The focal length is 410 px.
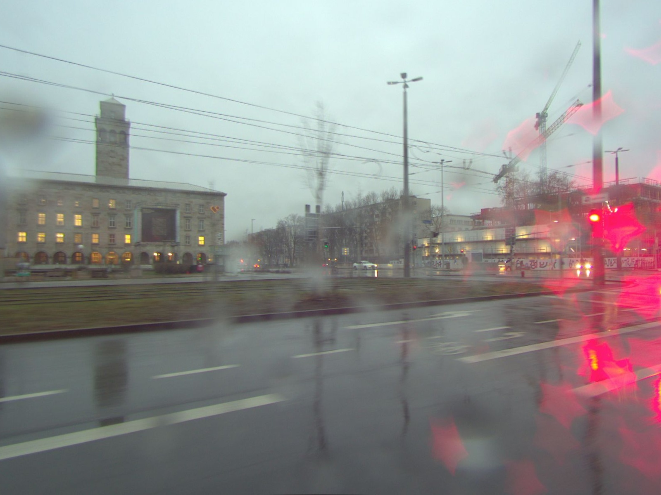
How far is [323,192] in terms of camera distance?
12352 millimetres

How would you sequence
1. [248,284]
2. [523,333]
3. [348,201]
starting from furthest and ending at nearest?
[348,201]
[248,284]
[523,333]

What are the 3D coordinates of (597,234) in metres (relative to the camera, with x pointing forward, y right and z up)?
(19.88, 12.83, 0.62)

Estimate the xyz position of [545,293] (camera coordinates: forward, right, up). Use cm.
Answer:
(1467, 764, -158)

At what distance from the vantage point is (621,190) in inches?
752

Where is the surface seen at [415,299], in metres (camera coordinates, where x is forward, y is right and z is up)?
(11.79, 2.43, -1.44)

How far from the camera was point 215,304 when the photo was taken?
10360 millimetres

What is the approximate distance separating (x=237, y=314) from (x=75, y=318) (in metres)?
3.30

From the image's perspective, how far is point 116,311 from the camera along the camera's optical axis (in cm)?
931

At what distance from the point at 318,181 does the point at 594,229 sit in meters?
15.2

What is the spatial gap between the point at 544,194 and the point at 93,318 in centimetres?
2068

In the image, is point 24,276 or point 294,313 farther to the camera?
point 24,276

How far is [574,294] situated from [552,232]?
3141mm

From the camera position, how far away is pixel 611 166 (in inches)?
764

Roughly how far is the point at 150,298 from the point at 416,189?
21.2 meters

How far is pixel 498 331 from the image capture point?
25.8 ft

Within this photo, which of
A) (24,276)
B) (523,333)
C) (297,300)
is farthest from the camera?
(24,276)

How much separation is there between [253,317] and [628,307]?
748 centimetres

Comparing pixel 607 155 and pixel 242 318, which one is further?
pixel 607 155

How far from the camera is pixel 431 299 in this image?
12.1 m

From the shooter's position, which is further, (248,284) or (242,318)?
(248,284)

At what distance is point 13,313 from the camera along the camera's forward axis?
895 centimetres

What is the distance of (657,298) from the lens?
7.58 m
